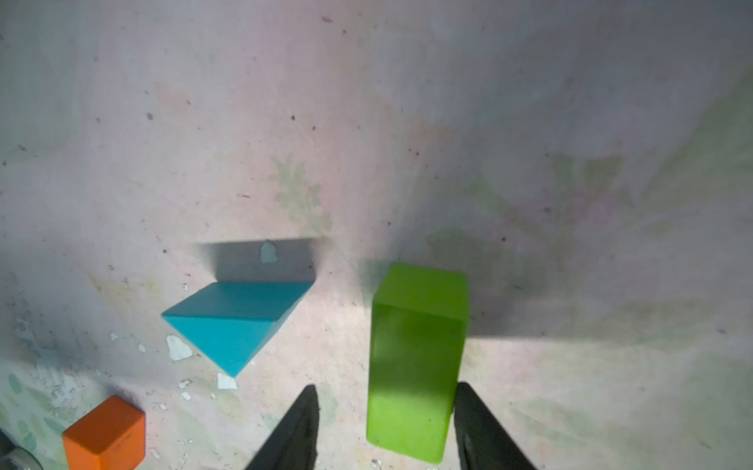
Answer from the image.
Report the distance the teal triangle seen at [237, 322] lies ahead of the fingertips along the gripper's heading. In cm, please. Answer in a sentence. The axial distance from the jaws to the teal triangle seen at [237, 322] is 1.3 cm.
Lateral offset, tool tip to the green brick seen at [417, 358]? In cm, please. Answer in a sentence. The lateral offset of the green brick seen at [417, 358] from the gripper fingertips is 1.2 cm to the right.
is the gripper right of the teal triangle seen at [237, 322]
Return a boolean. true
